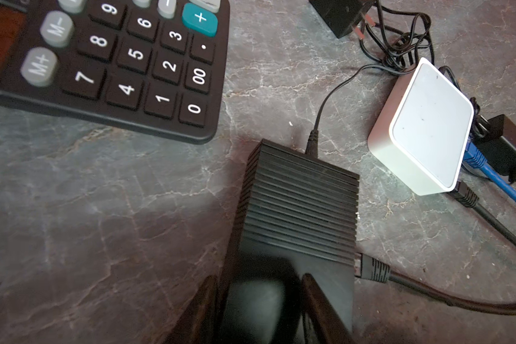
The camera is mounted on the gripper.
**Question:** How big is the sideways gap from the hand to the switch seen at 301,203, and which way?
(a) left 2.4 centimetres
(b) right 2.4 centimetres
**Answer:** b

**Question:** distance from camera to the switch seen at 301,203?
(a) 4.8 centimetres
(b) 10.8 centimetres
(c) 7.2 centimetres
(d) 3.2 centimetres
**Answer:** b

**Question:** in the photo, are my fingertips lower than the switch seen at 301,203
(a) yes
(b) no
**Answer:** a

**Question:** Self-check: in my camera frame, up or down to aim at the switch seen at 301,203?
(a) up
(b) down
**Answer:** a

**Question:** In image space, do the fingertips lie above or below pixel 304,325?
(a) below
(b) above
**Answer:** b

